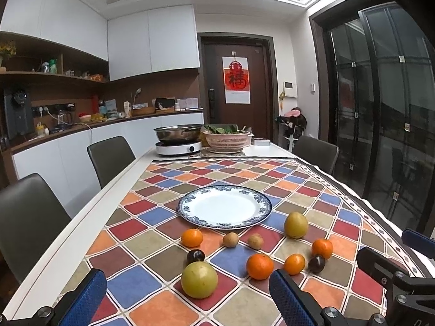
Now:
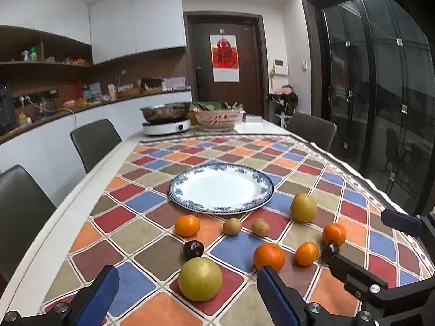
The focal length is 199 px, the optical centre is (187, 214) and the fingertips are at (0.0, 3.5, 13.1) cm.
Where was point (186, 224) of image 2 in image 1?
[191, 236]
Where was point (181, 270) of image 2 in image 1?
[183, 272]
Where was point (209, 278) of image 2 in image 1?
[206, 279]
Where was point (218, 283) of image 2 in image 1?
[213, 284]
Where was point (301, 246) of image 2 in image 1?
[289, 257]
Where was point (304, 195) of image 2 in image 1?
[297, 214]
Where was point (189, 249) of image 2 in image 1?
[192, 257]
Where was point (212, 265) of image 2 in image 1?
[210, 268]
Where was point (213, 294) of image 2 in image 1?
[209, 292]
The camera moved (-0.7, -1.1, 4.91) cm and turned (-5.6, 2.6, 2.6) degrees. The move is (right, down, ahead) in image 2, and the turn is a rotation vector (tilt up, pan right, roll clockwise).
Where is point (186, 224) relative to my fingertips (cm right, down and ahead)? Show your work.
Same point in image 1: (191, 236)
Lens distortion: small
With the camera's turn undone = (191, 236) rotated by (5.6, -2.6, -2.6) degrees = (183, 216)
Parallax in y = 216 - 224 = -8 px, too small to triangulate
Estimated depth: about 29.2 cm
Right of the camera = (x - centre x) * depth / focal length = (186 - 187) * 29.2 / 199 = -0.1 cm
Down from the camera = (y - centre y) * depth / focal length = (224 - 214) * 29.2 / 199 = 1.5 cm
Offset = (right, down, depth) - fingertips = (-0.1, 1.5, 29.2) - (0.0, 3.5, 13.1) = (-0.1, -2.0, 16.1) cm
Between the fingers? no
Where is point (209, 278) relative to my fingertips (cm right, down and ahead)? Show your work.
Same point in image 1: (206, 279)
Lens distortion: small
With the camera's turn undone = (206, 279) rotated by (5.6, -2.6, -2.6) degrees = (199, 257)
Parallax in y = 257 - 278 = -21 px
Pixels from centre = 257 - 214 = 43 px
Depth = (focal length * move down - pixels from centre * move ahead) / parallax = (199 * (-1.1) - 43 * 4.91) / (-21) = (-218.9 - 211.13) / (-21) = -430.03 / (-21) = 20.5 cm
Right of the camera: about 2.3 cm
Down from the camera: about 6.9 cm
Offset = (right, down, depth) - fingertips = (2.3, 6.9, 20.5) - (0.0, 3.5, 13.1) = (2.3, 3.4, 7.4) cm
Between the fingers? no
